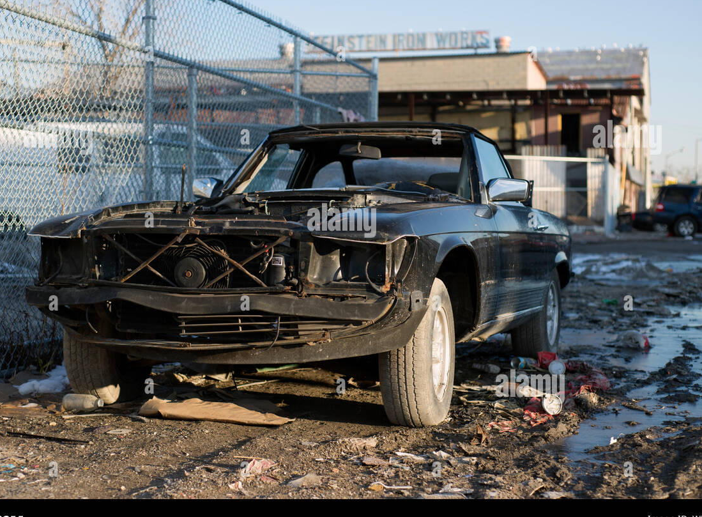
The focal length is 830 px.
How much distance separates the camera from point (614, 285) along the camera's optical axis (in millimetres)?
12306

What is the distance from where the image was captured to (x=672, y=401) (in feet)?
16.9

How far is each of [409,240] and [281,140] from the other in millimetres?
2196

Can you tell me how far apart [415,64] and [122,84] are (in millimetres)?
34300

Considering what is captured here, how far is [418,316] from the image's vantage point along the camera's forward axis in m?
3.99

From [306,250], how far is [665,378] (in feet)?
10.4

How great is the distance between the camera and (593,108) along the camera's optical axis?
3383cm

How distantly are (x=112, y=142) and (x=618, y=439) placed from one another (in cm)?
434

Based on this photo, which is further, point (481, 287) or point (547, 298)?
point (547, 298)

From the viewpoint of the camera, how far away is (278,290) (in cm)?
402

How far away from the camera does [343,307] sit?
3.92m

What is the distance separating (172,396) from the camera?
5.00m

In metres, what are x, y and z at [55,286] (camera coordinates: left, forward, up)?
(1.57, 4.43, -0.15)

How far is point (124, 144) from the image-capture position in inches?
261

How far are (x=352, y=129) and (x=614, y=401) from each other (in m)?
2.47

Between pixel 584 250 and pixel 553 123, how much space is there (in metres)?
14.7

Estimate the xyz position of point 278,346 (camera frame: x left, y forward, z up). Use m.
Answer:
(0.36, 4.09, -0.43)

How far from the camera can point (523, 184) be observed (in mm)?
5360

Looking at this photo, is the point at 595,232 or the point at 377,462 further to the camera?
the point at 595,232

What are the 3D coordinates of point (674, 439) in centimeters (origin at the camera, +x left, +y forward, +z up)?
(-160, 414, -90)

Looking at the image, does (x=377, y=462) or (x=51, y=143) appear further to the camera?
(x=51, y=143)

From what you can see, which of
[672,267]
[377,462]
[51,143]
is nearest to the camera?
[377,462]

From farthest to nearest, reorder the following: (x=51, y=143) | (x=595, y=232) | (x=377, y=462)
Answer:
(x=595, y=232) → (x=51, y=143) → (x=377, y=462)
